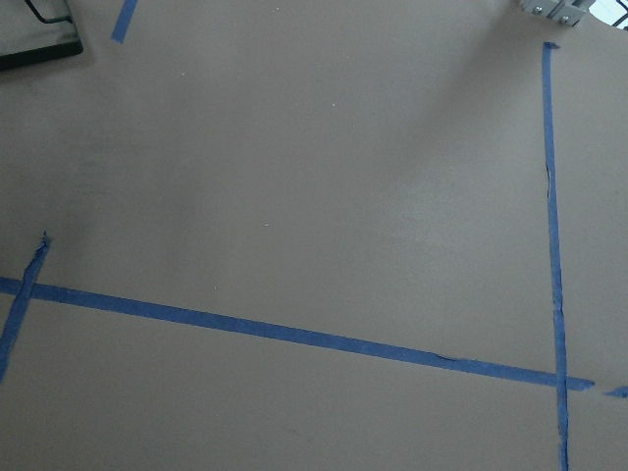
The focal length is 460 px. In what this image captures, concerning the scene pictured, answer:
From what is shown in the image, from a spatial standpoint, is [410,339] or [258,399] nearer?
[258,399]

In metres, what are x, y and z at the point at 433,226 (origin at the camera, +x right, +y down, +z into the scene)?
(0.100, -0.010, 0.383)

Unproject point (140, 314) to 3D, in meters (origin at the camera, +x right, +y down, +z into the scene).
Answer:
(-0.118, 0.052, 0.311)

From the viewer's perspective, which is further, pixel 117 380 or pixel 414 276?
pixel 414 276

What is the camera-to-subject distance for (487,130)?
0.428 meters

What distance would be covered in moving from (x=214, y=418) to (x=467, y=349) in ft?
0.642

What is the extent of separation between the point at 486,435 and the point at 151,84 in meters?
0.374

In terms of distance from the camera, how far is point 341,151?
1.267 feet

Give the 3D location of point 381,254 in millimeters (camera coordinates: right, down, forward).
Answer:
(53, 13, 365)

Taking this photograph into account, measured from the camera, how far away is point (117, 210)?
1.082ft

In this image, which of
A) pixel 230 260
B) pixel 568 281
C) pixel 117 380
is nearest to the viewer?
pixel 117 380

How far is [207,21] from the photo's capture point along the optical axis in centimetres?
39.7

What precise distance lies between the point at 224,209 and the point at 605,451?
0.352 metres

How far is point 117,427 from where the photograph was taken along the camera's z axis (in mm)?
288

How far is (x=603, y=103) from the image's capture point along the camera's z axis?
1.551ft

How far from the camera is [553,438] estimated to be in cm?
34.9

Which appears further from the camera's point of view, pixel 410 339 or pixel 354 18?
pixel 354 18

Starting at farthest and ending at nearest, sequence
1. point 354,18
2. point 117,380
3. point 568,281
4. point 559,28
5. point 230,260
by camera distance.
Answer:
point 559,28 > point 354,18 > point 568,281 > point 230,260 > point 117,380

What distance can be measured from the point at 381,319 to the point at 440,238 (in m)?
0.088

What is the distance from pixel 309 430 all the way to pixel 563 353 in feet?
0.720

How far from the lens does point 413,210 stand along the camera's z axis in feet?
1.258

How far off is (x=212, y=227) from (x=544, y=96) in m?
0.354

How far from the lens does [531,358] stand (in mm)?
365
